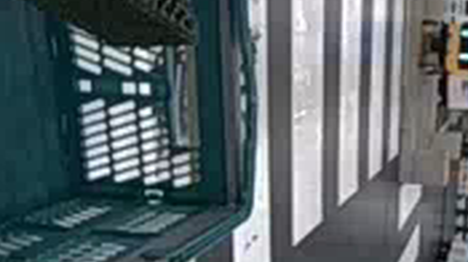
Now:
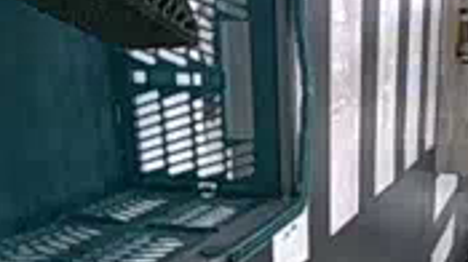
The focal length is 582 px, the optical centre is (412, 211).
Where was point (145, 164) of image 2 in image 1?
[91, 172]
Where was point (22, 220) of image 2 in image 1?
out of view
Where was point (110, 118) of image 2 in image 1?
[56, 129]
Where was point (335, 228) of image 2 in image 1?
[298, 238]
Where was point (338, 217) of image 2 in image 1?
[301, 228]
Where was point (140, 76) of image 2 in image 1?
[85, 85]
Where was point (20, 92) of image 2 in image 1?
out of view
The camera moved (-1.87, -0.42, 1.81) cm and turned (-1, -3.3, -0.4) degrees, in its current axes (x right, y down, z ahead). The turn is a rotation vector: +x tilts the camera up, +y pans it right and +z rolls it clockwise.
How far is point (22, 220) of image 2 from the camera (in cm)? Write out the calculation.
Same point in image 1: out of view, so can't triangulate
Depth by eye ~ 38.3 cm
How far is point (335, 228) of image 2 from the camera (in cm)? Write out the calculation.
Same point in image 1: (298, 238)
Lens distortion: small
Without the rotation = (298, 238) rotated by (1, 3.3, 0.4) degrees = (332, 227)
Shift in x = 332 - 335 = -3 px, too small to triangulate
Depth by eye ~ 340.5 cm
